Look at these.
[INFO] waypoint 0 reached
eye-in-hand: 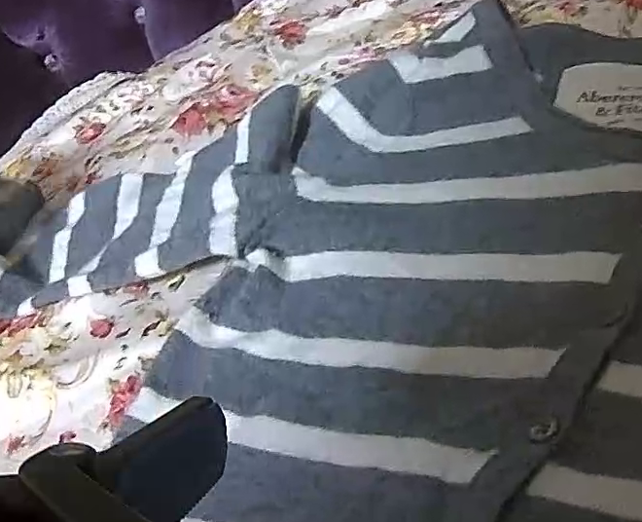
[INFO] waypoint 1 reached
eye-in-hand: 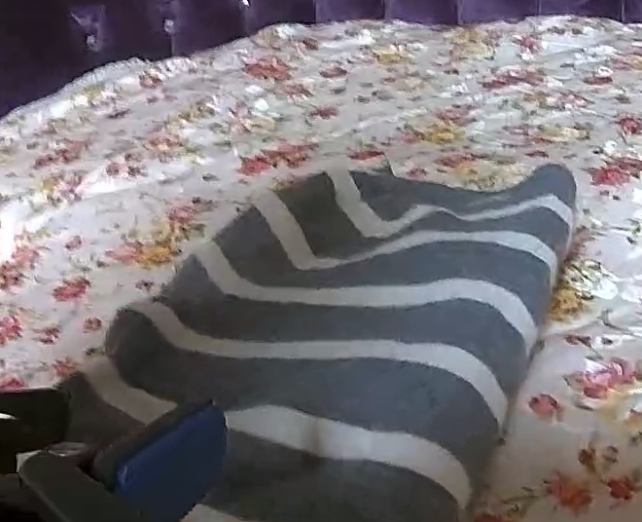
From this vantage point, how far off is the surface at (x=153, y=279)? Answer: 385 mm.
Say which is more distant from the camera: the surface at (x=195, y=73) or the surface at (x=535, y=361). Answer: The surface at (x=195, y=73).
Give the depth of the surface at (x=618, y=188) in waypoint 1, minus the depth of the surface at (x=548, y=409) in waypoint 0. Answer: 181 mm.
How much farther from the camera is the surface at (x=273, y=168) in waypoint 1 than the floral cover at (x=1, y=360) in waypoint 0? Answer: 160 mm.
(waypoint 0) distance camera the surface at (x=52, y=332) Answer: 319 mm.
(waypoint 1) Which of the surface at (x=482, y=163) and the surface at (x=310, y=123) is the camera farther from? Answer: The surface at (x=310, y=123).
